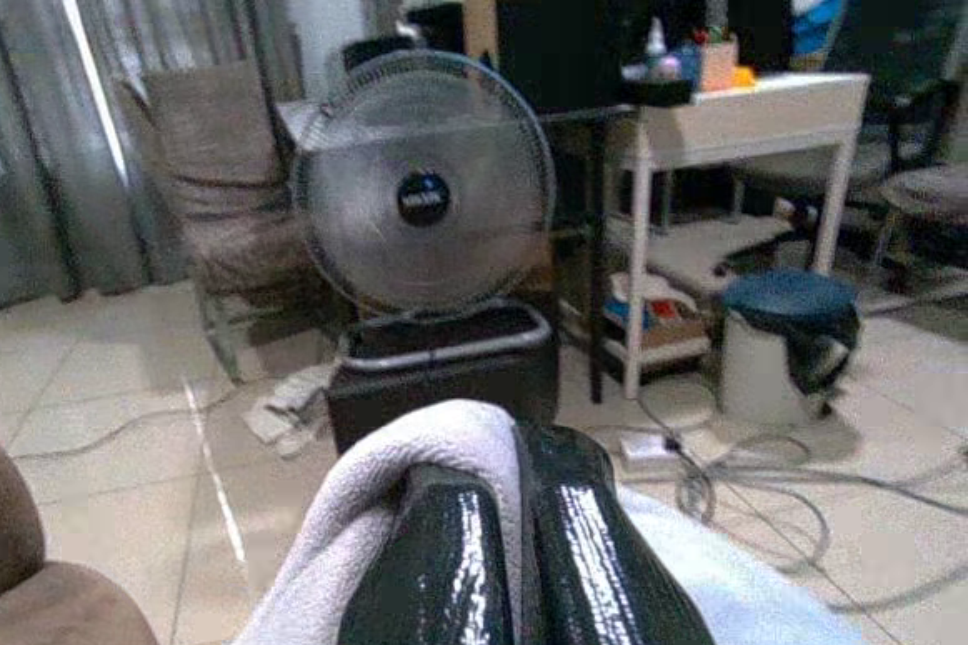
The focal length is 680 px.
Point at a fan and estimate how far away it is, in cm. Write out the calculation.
Position in the image: (422, 182)
Opposite edges: (306, 230), (553, 183)
Span in pixels = sqrt((553 - 306)^2 + (230 - 183)^2) = 251 px
Real span ≈ 43.5 cm
Depth = focal length * real span / span in pixels = 680 * 43.5 / 251 = 117.8 cm
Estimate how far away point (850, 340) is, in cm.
133.3
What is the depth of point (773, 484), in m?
1.32
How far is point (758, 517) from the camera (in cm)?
124.7
